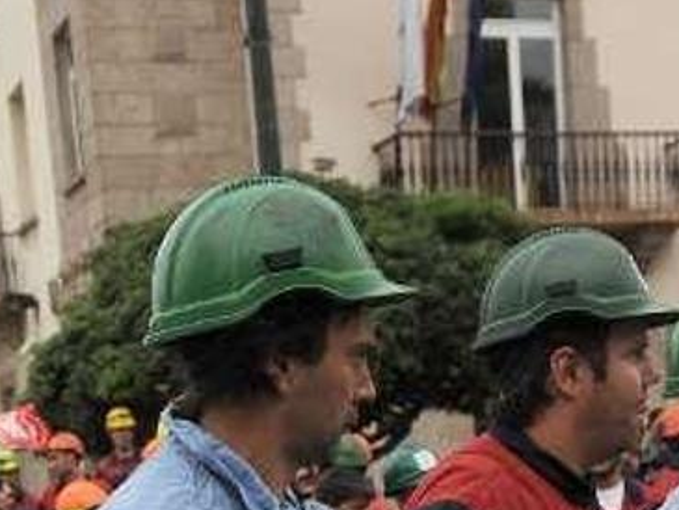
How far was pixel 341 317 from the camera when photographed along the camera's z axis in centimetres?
201

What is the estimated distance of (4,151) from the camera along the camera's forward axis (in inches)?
698

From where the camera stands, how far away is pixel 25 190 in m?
17.3

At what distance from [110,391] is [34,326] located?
7.78 metres

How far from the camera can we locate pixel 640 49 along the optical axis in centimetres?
1460

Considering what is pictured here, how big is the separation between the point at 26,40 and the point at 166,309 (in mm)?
14470

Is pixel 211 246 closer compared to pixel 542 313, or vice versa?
pixel 211 246

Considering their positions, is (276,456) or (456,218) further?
(456,218)

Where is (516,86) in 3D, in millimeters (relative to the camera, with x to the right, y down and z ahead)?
(1902, -1812, 14378)

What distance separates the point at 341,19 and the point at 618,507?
8648 millimetres

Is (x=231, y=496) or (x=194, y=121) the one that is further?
(x=194, y=121)

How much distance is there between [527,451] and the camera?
2.41 metres

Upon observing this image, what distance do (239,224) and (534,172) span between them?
12254 millimetres

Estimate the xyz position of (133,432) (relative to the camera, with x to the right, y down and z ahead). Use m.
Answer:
(-1.58, 1.35, 10.31)

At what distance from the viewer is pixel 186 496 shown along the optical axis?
1.81 m

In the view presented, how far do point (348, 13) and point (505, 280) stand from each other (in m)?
11.2

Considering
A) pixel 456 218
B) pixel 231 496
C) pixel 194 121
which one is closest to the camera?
pixel 231 496

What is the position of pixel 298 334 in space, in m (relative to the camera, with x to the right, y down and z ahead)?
(-0.06, 0.12, 1.97)

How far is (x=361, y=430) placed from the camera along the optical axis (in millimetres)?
8830

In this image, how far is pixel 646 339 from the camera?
8.56 ft

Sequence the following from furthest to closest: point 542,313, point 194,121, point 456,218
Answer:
point 194,121 > point 456,218 > point 542,313

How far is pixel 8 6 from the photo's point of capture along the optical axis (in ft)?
54.3

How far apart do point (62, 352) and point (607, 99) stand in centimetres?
670
